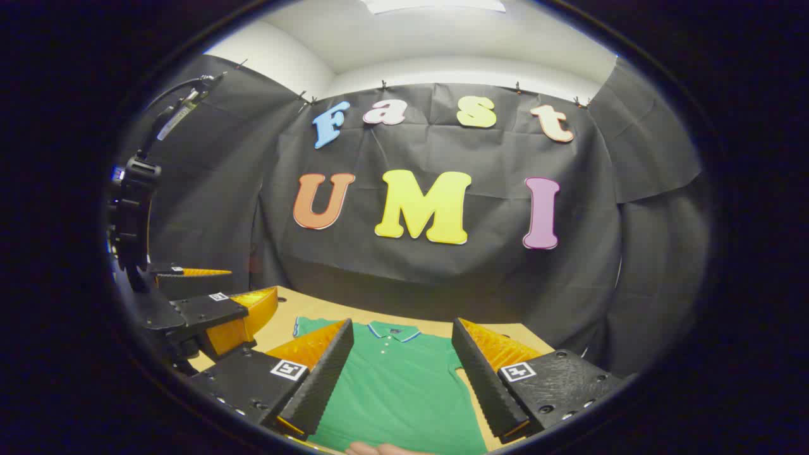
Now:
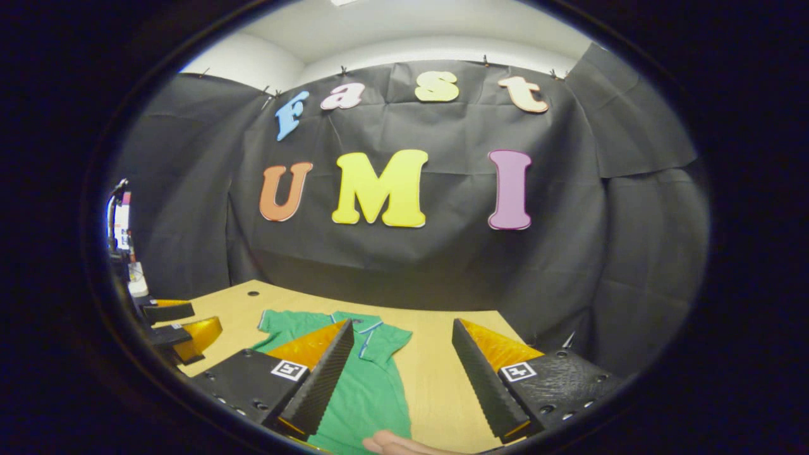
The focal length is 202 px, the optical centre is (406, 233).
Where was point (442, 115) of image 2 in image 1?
[481, 141]
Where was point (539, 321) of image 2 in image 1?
[560, 332]
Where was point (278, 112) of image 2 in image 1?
[316, 120]
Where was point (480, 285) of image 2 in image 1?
[511, 299]
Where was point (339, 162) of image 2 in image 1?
[384, 177]
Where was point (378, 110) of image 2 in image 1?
[422, 130]
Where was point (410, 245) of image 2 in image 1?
[451, 261]
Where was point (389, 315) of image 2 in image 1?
[426, 325]
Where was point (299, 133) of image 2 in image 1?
[339, 143]
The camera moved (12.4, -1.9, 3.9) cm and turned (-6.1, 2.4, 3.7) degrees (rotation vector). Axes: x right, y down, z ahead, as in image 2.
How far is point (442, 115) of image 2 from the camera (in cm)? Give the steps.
Match in image 1: (481, 141)
Lens distortion: too large to triangulate
Estimated depth ≈ 67.2 cm
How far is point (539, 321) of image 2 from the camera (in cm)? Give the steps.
Match in image 1: (560, 332)
Lens distortion: too large to triangulate
Estimated depth ≈ 58.8 cm
